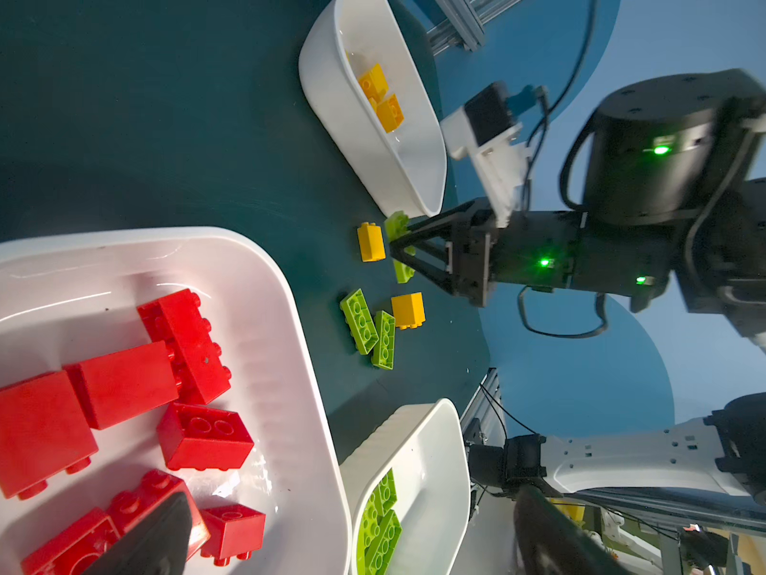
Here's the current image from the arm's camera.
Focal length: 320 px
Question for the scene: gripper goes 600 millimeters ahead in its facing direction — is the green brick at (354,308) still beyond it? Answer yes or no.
No

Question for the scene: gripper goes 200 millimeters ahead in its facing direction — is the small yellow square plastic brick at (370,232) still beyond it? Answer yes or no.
Yes

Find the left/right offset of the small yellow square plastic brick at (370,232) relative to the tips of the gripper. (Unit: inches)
0.9 inches to the right

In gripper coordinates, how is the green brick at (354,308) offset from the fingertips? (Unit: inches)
0.2 inches to the right, 2.7 inches down, 10.1 inches forward

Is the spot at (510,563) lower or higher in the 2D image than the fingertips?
Lower

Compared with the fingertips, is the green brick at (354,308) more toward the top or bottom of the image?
Top

